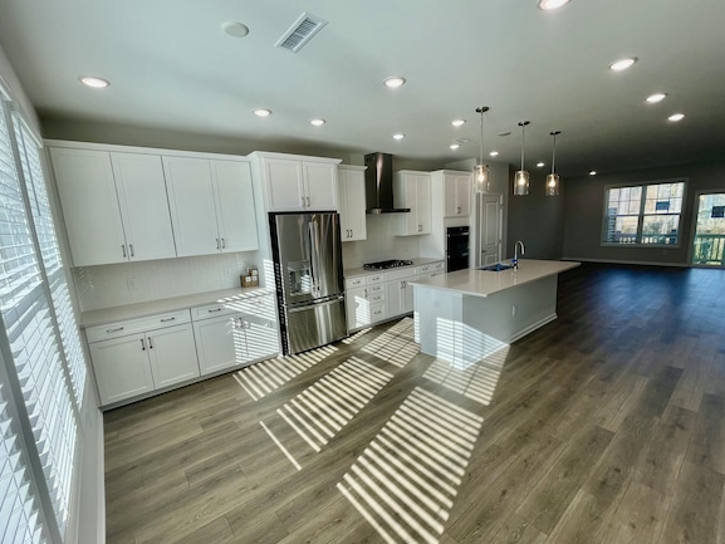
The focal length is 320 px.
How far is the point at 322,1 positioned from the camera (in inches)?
64.9

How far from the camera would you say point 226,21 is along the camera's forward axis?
1.78 meters

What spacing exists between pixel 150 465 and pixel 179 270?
2092mm

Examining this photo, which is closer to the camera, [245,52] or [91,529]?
[91,529]

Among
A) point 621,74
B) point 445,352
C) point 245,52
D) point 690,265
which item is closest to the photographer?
point 245,52

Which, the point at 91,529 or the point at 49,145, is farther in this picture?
the point at 49,145

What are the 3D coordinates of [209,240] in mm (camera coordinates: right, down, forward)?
(-1706, -347, 3648)

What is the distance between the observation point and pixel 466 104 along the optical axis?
310 centimetres

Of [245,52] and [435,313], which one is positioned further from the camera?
[435,313]

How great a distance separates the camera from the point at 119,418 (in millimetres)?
2910

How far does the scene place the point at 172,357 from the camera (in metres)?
3.27

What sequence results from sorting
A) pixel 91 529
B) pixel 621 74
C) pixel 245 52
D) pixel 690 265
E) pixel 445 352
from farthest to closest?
pixel 690 265
pixel 445 352
pixel 621 74
pixel 245 52
pixel 91 529

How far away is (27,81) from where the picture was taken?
2.32m

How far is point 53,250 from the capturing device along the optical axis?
2.37 metres

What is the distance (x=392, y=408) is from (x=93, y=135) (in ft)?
12.8

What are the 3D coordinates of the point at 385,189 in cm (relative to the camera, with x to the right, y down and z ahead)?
(38, -132, 508)

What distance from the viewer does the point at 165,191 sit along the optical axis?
3.35 m

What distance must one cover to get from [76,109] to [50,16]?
1.51 m

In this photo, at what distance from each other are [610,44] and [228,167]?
3583 mm

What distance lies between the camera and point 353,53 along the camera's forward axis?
2.12 meters

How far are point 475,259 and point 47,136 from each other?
6.06 m

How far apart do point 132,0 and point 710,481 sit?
13.5 feet

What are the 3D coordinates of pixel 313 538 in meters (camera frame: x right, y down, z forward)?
(-0.26, 1.43, 1.67)
